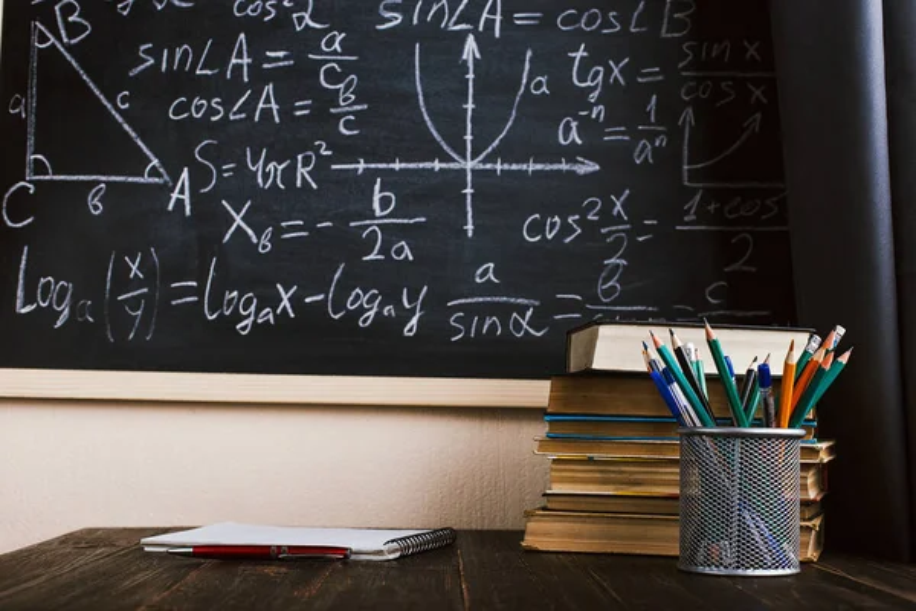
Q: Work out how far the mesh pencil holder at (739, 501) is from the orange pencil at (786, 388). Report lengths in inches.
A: 3.5 inches
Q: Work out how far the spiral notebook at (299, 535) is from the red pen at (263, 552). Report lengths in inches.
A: 2.2 inches
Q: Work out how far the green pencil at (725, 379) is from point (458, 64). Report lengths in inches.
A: 19.5 inches
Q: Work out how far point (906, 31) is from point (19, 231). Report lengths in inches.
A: 31.6 inches
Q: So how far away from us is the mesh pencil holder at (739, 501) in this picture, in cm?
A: 112.7 centimetres
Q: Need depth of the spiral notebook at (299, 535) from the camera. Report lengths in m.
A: 1.227 metres
